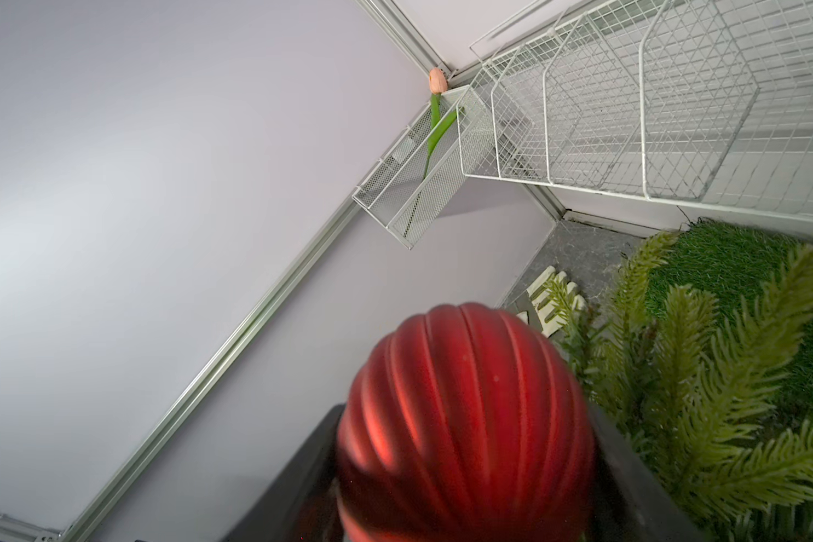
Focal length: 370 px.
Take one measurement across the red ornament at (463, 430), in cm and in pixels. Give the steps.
True span ≈ 4.9 cm
Edges: (338, 430), (590, 430)
Span in the image = 590 - 338 = 252 px
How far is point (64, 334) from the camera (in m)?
0.585
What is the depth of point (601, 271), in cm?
67.0
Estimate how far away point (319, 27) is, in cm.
67.2
